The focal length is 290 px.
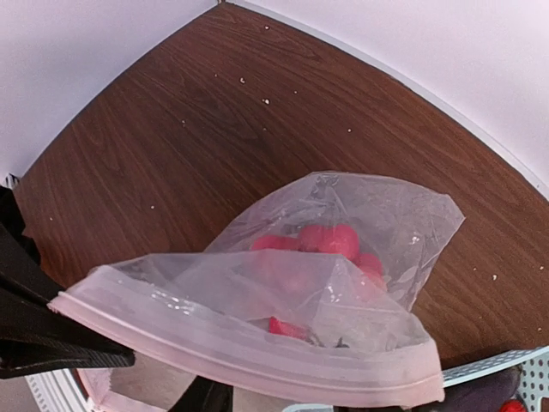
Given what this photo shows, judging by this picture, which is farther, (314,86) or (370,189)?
(314,86)

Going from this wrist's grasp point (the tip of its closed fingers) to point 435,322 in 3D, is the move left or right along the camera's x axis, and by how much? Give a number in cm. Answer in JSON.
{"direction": "right", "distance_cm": 17.9}

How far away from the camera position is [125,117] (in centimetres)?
48.5

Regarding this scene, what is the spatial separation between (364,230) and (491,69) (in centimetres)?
28.4

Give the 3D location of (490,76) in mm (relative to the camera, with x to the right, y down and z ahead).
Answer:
(289, -174, 298)

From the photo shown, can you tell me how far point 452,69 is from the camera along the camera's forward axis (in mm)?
344

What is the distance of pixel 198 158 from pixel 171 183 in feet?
0.18

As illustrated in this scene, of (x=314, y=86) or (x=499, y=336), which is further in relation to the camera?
(x=314, y=86)

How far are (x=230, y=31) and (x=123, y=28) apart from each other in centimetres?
25.8

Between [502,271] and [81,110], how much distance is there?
2.790 feet

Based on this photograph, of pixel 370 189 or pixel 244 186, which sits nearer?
pixel 370 189

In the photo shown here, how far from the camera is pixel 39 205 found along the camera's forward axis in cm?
44.8

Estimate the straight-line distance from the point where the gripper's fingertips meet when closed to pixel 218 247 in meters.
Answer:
0.28

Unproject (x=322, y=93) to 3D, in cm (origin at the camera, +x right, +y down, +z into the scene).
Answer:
(6.7, -17.2, 42.7)

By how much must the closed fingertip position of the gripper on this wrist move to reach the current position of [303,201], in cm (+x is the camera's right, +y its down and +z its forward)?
(2.8, -5.8, 26.6)

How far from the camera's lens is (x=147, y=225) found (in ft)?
1.27

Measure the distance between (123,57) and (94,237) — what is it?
1.443 feet

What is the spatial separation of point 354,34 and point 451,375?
0.52m

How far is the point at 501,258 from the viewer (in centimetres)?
29.3

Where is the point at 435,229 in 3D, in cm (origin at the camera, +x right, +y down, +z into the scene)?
(19.2, 3.1, 32.2)

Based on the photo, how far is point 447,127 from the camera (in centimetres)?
37.2

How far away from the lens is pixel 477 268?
0.971 ft

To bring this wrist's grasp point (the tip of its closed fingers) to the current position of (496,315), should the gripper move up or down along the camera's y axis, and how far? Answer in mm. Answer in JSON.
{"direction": "down", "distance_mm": 82}

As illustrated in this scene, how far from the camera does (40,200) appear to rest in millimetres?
454

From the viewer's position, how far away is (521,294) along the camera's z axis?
27.0cm
